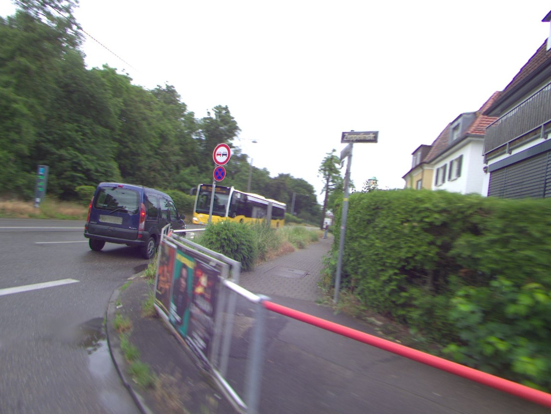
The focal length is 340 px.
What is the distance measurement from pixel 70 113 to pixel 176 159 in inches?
591

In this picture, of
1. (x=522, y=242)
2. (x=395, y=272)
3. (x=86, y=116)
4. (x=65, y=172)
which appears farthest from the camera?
(x=86, y=116)

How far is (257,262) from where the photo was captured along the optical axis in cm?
911

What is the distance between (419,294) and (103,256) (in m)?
7.31

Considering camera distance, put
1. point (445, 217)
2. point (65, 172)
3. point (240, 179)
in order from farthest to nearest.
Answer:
point (240, 179), point (65, 172), point (445, 217)

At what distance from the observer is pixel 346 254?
659 centimetres

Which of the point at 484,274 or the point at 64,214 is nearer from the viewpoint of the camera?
the point at 484,274

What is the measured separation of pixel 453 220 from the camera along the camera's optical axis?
4.33m

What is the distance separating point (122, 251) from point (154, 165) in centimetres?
2651

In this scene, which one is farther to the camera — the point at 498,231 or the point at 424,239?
the point at 424,239

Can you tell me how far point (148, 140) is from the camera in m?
36.9

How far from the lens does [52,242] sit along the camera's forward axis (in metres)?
9.07

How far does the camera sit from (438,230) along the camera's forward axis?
4.57 metres

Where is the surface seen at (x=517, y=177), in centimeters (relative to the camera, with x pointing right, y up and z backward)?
(655, 76, -944)

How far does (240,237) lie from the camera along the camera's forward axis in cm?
813

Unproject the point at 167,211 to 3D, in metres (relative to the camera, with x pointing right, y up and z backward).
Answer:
(-3.17, -0.13, -9.81)

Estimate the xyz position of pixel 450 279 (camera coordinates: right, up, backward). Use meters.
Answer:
(2.39, -0.96, -4.72)

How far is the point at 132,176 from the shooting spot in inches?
1324

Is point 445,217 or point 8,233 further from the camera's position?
point 8,233

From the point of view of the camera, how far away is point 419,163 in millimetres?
33355

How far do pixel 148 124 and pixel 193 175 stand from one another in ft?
25.8

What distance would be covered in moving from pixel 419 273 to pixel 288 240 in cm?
980

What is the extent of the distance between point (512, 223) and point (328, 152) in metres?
32.1
